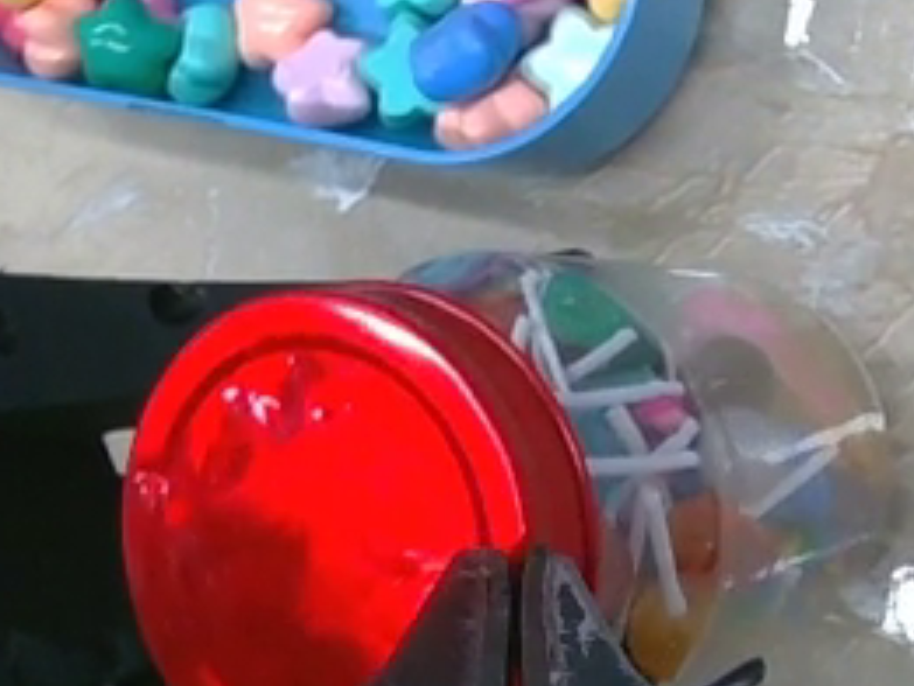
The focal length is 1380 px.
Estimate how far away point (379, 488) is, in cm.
15.3
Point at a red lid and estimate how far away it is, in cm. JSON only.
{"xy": [341, 439], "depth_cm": 15.5}
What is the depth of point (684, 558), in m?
0.182
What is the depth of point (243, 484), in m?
0.161
